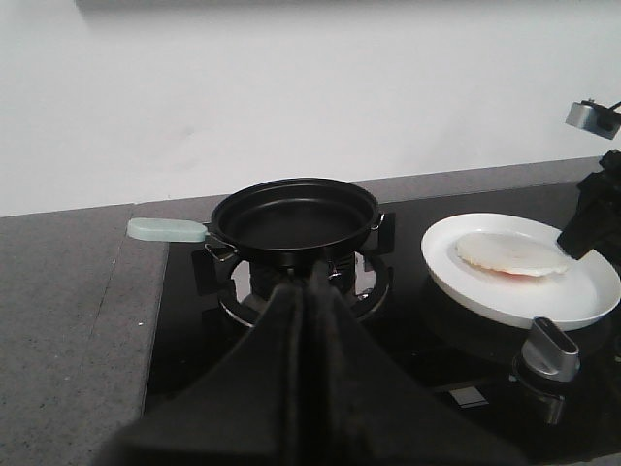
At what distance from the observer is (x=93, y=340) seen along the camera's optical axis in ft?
1.44

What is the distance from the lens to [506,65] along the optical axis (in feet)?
2.42

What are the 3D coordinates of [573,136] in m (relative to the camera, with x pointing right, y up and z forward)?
(0.452, 0.129, 0.825)

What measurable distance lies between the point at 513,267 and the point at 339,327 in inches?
17.28

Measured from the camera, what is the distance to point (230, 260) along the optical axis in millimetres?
514

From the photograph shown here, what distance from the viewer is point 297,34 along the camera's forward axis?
2.140 feet

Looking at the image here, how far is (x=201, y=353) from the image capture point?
1.366ft

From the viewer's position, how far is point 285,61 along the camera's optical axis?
0.67 m

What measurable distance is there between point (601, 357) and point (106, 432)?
0.40 m

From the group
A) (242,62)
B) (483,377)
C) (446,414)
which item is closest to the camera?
(446,414)

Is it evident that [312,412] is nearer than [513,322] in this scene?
Yes

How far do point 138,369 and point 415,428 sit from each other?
39.7cm

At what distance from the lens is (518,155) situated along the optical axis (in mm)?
820

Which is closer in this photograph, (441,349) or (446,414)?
(446,414)

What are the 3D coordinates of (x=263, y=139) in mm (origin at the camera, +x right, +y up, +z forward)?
(-72, 108, 713)

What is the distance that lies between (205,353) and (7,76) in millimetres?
456

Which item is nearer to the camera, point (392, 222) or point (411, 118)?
point (392, 222)

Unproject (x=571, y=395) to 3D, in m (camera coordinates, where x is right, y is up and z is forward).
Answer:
(0.197, -0.139, 0.363)

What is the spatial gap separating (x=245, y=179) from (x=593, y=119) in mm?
463

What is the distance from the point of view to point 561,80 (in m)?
0.77

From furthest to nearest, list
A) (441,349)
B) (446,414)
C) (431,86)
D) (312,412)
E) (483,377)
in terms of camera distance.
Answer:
1. (431,86)
2. (441,349)
3. (483,377)
4. (312,412)
5. (446,414)

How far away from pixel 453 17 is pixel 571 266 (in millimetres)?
386

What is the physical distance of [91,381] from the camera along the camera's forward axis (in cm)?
39.5
